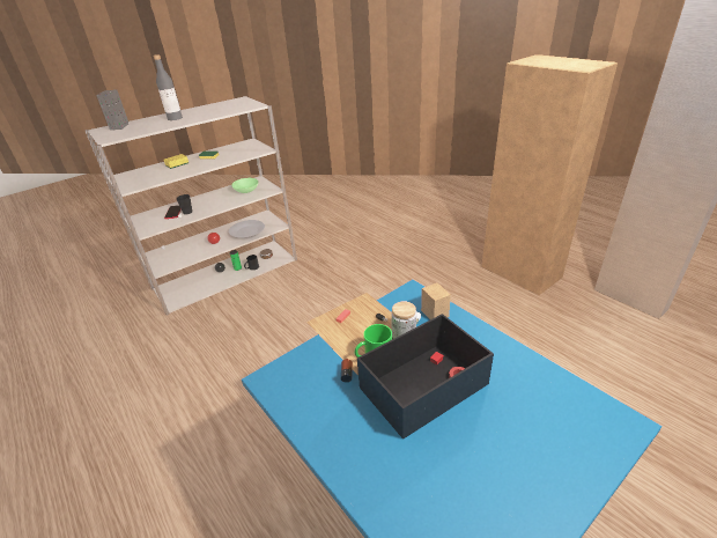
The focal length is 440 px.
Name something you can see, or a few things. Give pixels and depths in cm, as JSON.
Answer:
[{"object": "jar", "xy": [403, 318], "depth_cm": 130.7}, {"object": "box", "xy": [435, 301], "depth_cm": 138.1}]

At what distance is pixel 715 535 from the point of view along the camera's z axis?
1445mm

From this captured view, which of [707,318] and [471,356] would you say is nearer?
[471,356]

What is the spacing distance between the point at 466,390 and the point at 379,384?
245 millimetres

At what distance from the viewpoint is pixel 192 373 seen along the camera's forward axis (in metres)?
2.179

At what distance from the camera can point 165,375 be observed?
7.141 ft

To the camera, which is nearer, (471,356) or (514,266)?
(471,356)

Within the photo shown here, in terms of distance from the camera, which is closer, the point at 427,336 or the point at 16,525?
the point at 427,336

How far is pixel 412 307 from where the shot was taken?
1.332m

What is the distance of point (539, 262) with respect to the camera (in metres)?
2.411

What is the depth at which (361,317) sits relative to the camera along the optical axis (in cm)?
147.6

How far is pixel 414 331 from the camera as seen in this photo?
1242mm

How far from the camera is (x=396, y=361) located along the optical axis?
126.0 cm

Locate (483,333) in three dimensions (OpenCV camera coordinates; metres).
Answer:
(0.397, 0.205, 1.378)

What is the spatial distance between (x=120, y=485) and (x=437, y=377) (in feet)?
4.477

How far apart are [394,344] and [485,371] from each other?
251 mm

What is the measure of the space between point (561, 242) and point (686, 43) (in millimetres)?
1008

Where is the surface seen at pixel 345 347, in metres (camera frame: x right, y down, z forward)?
(-0.041, 0.246, 1.364)
